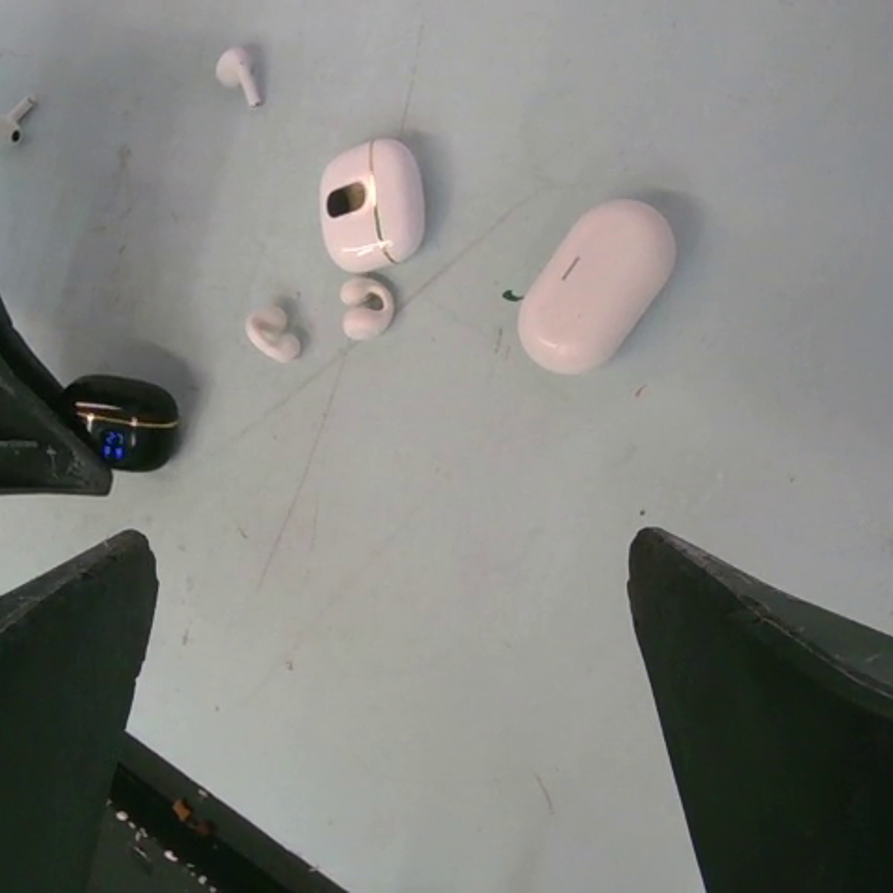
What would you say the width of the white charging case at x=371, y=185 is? Approximately 44 millimetres
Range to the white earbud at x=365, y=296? Approximately 342 millimetres
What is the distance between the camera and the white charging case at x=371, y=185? Approximately 327 millimetres
